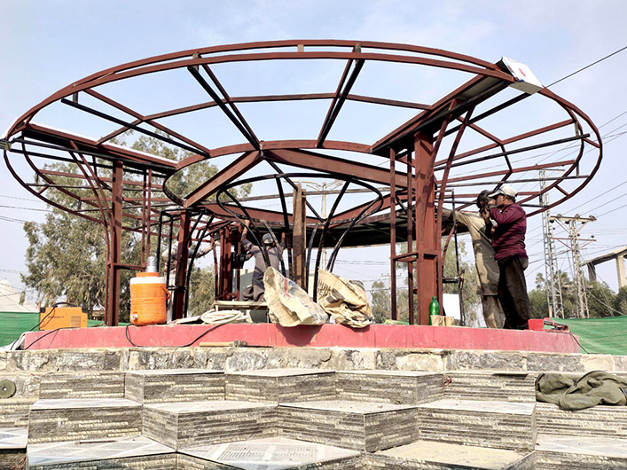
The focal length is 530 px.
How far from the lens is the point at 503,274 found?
6.83m

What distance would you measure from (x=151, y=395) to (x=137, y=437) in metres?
0.34

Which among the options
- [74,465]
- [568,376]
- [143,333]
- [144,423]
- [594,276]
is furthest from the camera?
[594,276]

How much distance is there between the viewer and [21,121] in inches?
279

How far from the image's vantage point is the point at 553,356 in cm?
544

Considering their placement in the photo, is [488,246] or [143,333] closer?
[143,333]

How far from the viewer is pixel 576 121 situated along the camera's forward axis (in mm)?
7337

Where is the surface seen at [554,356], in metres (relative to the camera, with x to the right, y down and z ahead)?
(2.44, 1.24, 5.45)

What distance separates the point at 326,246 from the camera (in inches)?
665

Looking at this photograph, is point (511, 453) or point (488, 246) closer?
point (511, 453)

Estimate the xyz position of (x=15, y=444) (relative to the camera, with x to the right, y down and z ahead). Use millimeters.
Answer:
(-2063, 1452, 3661)

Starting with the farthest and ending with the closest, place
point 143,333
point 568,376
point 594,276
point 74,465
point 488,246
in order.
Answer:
point 594,276 > point 488,246 > point 143,333 > point 568,376 > point 74,465

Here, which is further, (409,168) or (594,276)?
(594,276)

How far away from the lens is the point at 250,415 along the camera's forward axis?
3.51 meters

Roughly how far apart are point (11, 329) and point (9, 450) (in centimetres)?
1065

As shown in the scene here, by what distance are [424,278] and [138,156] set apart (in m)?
5.49

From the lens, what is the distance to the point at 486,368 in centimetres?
504

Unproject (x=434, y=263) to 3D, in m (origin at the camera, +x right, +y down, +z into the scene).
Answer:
(1.57, 0.37, 6.91)

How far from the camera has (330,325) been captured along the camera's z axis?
5.38 meters

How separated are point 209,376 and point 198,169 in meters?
30.5

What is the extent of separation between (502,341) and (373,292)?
5431 centimetres

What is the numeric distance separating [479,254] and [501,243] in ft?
2.32

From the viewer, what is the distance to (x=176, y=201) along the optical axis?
10761 millimetres
